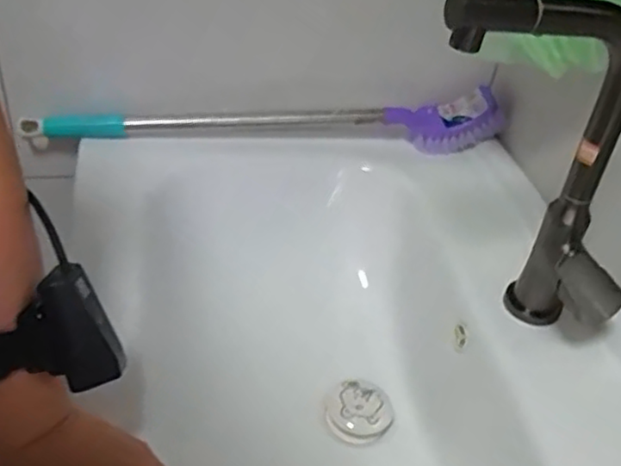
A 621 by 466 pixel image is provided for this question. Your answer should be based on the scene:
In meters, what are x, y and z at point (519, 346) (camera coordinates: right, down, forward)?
(0.191, 0.104, 0.599)

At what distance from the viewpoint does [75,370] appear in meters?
0.380

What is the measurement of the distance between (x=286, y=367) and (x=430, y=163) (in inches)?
11.51

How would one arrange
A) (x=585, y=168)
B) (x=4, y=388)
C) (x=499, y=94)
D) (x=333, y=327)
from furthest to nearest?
(x=499, y=94) > (x=333, y=327) > (x=585, y=168) > (x=4, y=388)

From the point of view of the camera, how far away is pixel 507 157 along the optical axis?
782 millimetres

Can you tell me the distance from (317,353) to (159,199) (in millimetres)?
253

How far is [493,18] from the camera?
1.289 ft

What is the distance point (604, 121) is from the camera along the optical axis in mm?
470

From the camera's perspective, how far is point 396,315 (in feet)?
2.239

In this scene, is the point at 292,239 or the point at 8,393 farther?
the point at 292,239

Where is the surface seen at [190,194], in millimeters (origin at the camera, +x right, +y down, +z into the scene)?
(-138, -45, 753)

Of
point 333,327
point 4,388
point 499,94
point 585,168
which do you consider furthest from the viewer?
point 499,94

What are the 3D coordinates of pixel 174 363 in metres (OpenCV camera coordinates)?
(-0.145, 0.140, 0.697)

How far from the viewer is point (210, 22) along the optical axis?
83.5cm

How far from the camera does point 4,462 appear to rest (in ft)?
1.262

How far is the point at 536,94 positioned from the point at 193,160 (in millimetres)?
399

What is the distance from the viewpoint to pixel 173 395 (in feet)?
2.233

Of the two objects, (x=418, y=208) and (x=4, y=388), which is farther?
(x=418, y=208)

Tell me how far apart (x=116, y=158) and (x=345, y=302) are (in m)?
0.310

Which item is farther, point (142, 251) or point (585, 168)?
point (142, 251)

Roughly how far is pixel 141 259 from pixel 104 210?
71mm

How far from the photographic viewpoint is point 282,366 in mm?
691

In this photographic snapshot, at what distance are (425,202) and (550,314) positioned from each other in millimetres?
192
